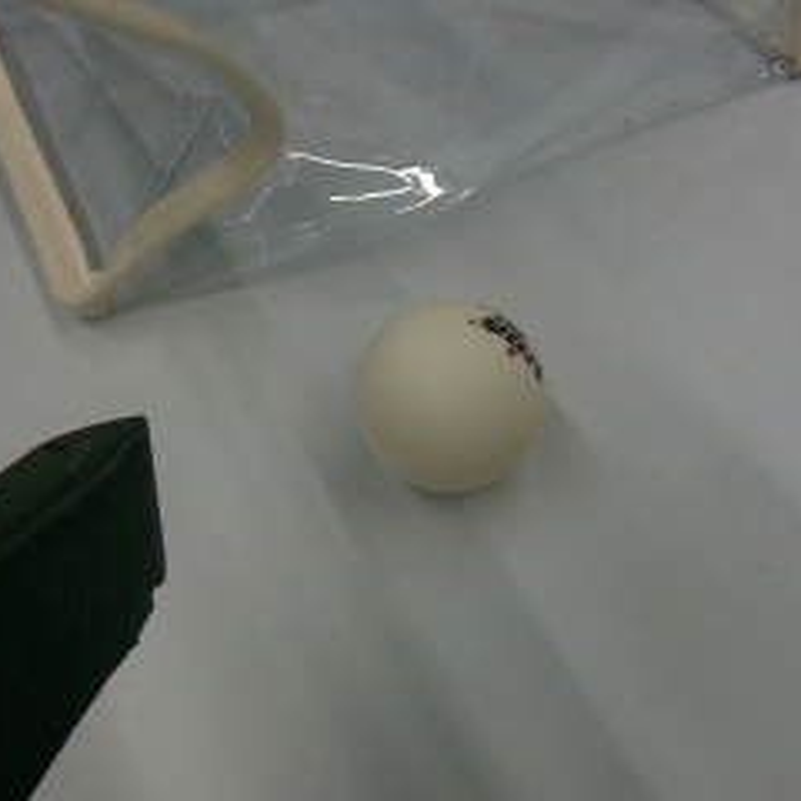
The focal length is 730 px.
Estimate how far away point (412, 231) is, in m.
0.20
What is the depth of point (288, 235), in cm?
19.9
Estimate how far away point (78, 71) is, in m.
0.23
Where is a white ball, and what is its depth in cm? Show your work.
Location: (452, 395)
Opposite edges: (452, 302), (452, 492)
Size in the image = 492 − 302 = 190 px
Real size ≈ 3.8 cm
Distance from the camera = focal length × real size / size in the image = 730 × 3.8 / 190 = 14.6 cm
